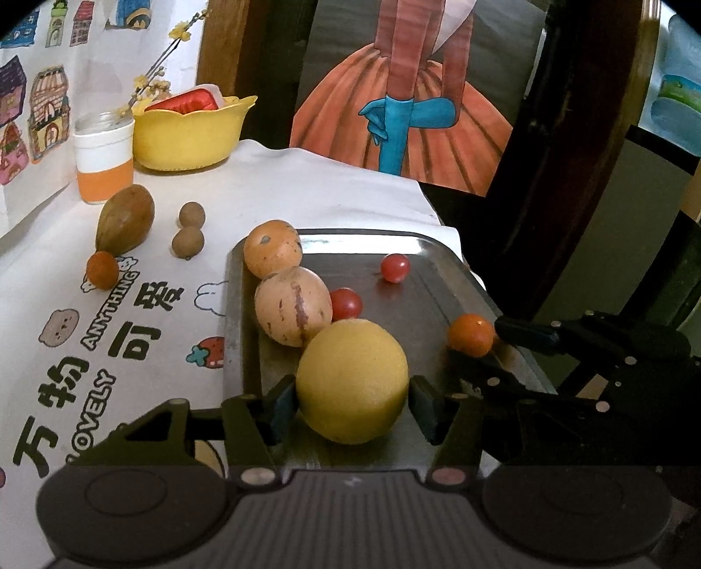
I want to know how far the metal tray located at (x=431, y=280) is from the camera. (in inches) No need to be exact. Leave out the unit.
11
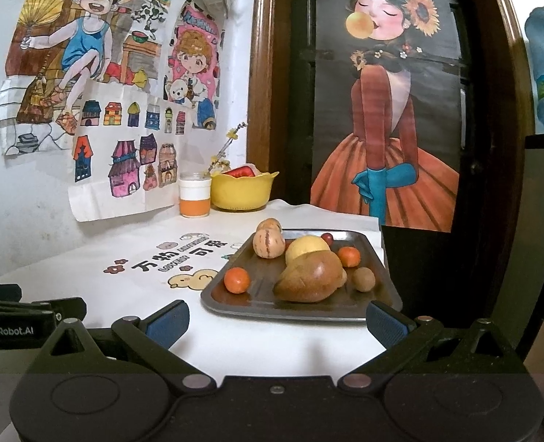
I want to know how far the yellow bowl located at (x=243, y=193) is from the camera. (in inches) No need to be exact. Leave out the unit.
28
